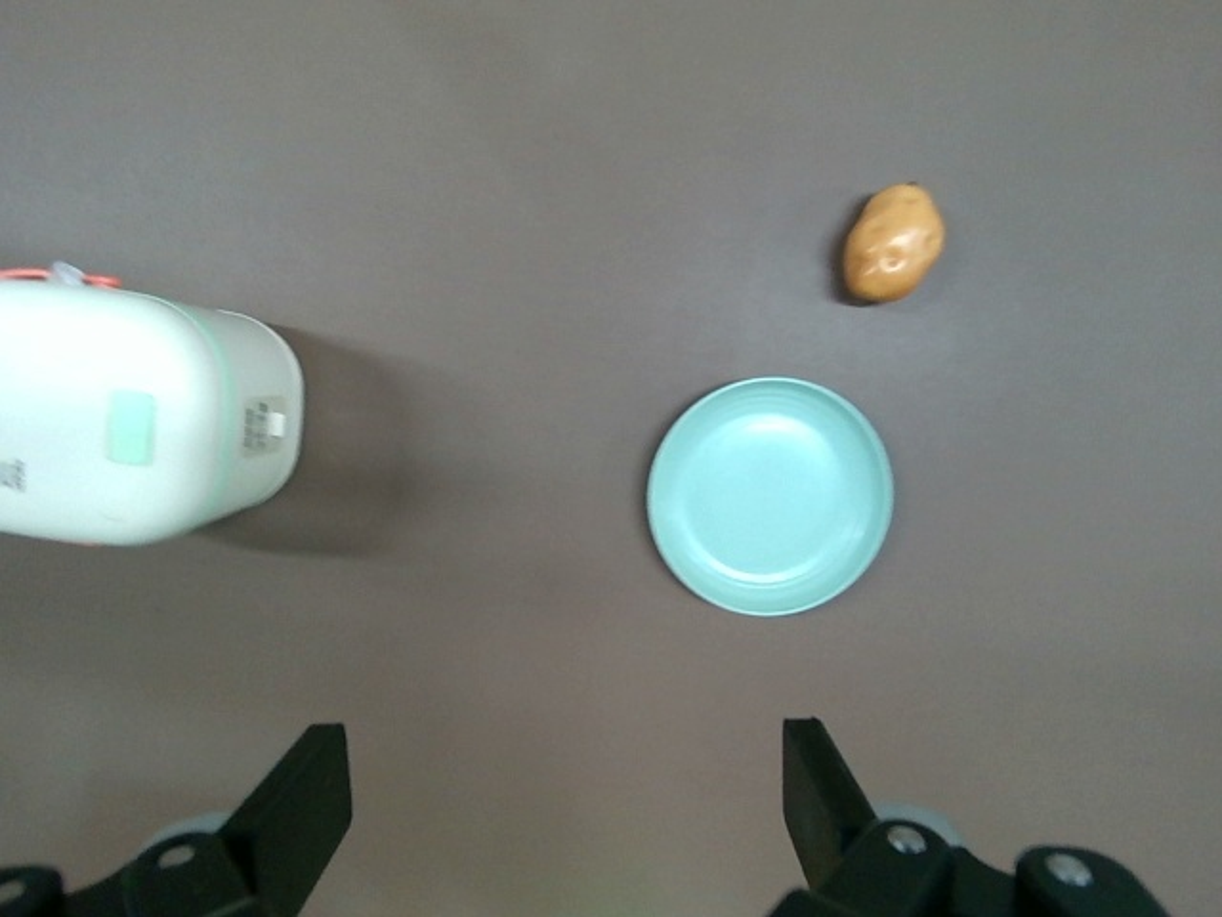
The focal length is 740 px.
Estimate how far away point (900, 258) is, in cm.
55.6
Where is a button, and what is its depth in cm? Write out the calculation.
Pixel: (132, 426)
Endpoints: (128, 465), (133, 392)
Size in the image = √((133 − 128)² + (465 − 392)²) = 73 px
Real size ≈ 4.5 cm
Depth = focal length × real size / size in the image = 740 × 4.5 / 73 = 45.6 cm
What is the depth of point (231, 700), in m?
0.652
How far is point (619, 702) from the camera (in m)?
0.648
